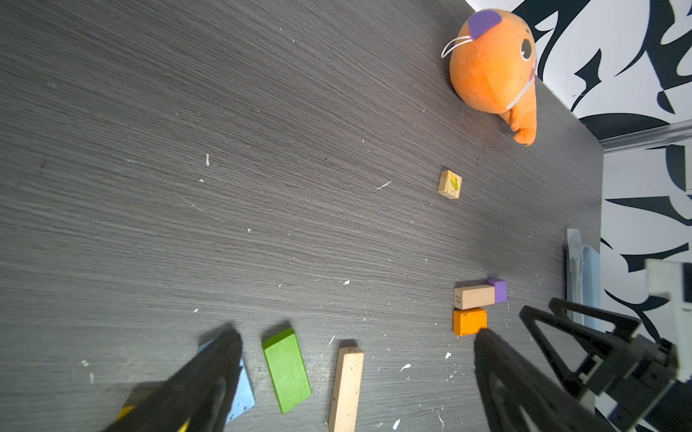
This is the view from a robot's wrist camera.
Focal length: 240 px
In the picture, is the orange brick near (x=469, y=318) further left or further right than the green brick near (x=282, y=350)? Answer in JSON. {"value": "right"}
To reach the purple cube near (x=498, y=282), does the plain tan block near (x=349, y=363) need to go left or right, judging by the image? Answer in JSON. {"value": "right"}
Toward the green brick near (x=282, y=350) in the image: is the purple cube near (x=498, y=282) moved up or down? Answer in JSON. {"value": "down"}
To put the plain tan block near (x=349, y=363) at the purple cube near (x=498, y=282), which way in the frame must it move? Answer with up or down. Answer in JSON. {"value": "up"}
